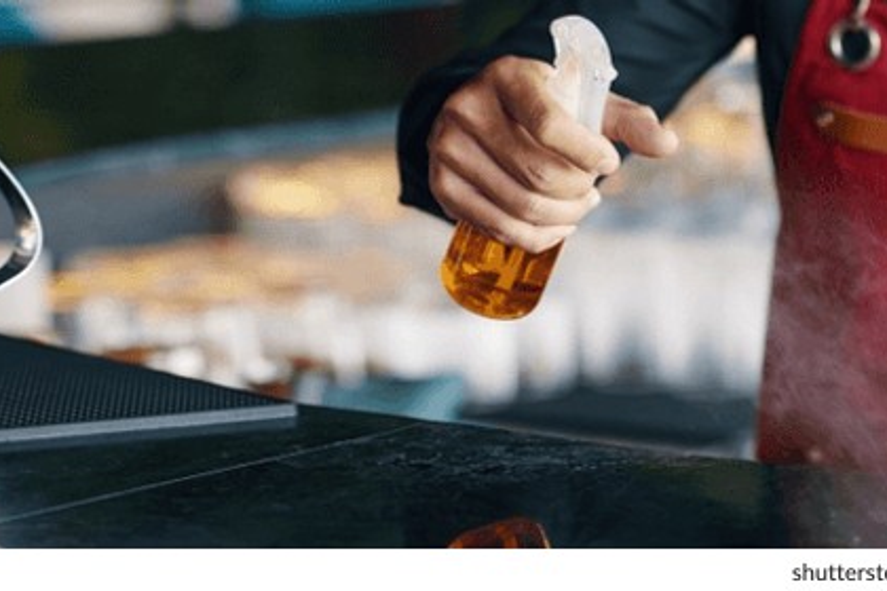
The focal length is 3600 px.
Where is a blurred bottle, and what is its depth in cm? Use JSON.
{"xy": [484, 252], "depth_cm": 239.7}
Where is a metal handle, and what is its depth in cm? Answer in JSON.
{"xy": [13, 203], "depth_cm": 217.4}
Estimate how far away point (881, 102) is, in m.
2.774
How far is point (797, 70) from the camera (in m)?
2.792
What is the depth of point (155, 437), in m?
2.264
